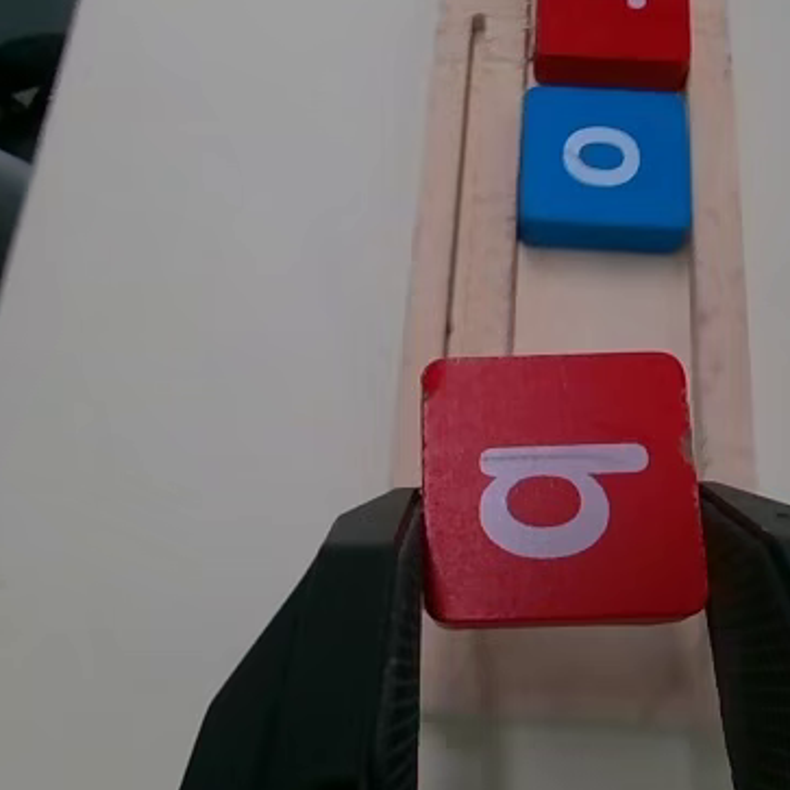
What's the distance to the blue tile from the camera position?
6 inches
